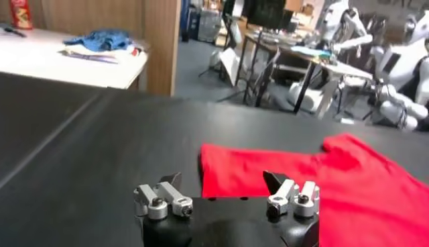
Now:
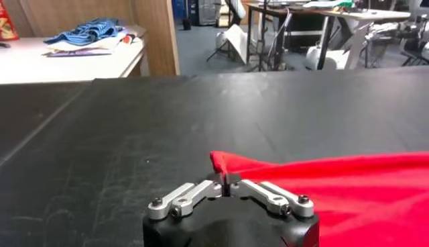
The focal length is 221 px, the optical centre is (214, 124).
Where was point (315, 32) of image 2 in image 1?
[300, 69]
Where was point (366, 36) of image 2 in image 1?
[340, 85]
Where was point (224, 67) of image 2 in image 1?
[214, 85]
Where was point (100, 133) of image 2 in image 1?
[113, 134]
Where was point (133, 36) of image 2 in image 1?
[140, 50]
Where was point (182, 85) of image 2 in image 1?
[178, 106]
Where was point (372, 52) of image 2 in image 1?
[345, 98]
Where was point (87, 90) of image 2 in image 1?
[101, 96]
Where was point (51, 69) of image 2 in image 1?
[68, 69]
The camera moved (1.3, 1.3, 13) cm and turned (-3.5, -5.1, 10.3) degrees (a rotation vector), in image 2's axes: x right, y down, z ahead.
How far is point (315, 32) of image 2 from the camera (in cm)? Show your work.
Same point in image 1: (300, 69)
Lens distortion: small
Corrected for the turn = (300, 69) rotated by (3.5, 5.1, -10.3) degrees = (312, 35)
Shift in x = 312 - 315 = -3 px, too small to triangulate
Depth by eye ~ 351.2 cm
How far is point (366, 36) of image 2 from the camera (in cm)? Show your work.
Same point in image 1: (340, 85)
Lens distortion: small
Corrected for the turn = (340, 85) rotated by (3.5, 5.1, -10.3) degrees = (359, 43)
Shift in x = 359 - 366 = -7 px, too small to triangulate
Depth by eye ~ 170.1 cm
